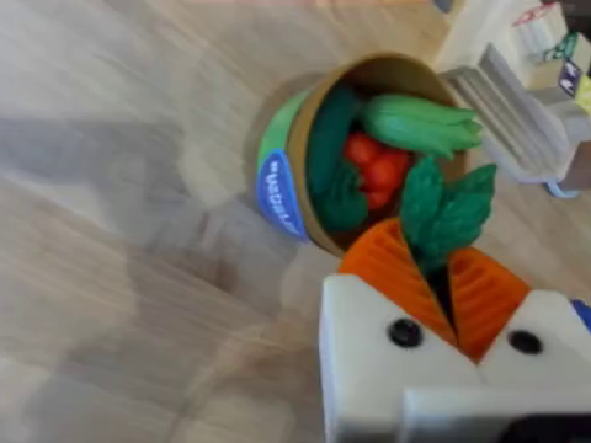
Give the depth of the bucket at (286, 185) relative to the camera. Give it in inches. 10.8in.
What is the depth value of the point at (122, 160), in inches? 11.8in.
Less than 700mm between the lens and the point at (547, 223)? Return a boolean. True
